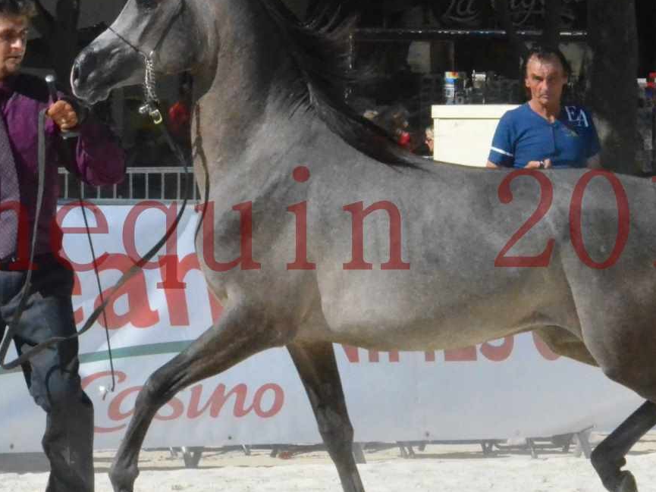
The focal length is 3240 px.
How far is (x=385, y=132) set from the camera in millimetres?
11498

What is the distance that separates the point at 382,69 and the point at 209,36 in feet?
5.99

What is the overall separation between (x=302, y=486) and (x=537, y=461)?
5.78 feet

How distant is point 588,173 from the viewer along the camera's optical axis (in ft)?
36.3

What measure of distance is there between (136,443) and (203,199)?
0.93 m

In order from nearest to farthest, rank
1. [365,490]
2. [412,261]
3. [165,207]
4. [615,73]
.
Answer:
[412,261] → [365,490] → [165,207] → [615,73]

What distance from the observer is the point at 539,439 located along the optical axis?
16.2m

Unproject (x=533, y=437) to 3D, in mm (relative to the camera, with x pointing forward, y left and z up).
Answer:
(15841, -1004, -937)

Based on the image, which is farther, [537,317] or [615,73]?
[615,73]

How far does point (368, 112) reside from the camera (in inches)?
511

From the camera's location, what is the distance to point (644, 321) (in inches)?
419

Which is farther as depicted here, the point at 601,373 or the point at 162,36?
the point at 601,373

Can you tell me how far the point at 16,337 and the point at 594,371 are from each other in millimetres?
5362

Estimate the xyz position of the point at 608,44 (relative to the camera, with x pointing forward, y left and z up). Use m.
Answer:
(33.15, -2.87, 2.06)

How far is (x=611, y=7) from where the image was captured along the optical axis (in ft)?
110

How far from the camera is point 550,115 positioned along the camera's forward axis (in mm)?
14701

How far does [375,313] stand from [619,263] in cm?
83

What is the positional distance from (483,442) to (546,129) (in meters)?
2.17

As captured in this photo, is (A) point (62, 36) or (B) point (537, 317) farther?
(A) point (62, 36)

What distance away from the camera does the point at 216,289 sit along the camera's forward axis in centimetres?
1109

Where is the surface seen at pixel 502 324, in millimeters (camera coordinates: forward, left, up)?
(10884, -586, -265)

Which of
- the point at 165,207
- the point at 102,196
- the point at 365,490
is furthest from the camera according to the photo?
the point at 102,196

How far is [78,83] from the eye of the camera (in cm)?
1108
